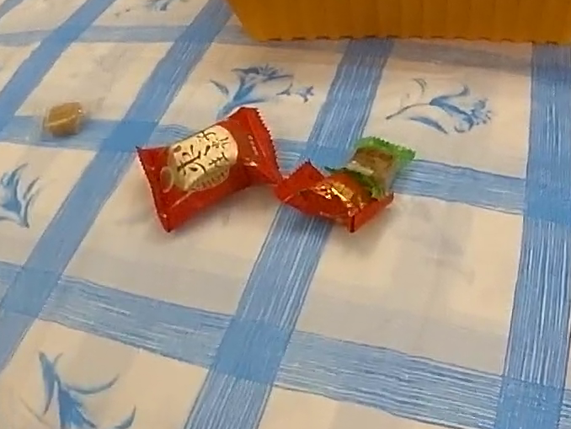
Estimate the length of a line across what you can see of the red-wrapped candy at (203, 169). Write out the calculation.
Real size ≈ 6.5 cm
Edges: (152, 190), (272, 142)
Size in pixels = √((272 − 152)² + (190 − 142)²) = 129 px
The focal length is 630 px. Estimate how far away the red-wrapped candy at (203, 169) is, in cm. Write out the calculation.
Depth = focal length × real size / size in pixels = 630 × 6.5 / 129 = 31.7 cm
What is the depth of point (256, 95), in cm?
35.9
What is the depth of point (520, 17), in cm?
32.3
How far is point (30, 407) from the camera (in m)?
0.271
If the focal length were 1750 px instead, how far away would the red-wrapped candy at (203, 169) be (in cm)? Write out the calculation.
Depth = focal length × real size / size in pixels = 1750 × 6.5 / 129 = 88.2 cm
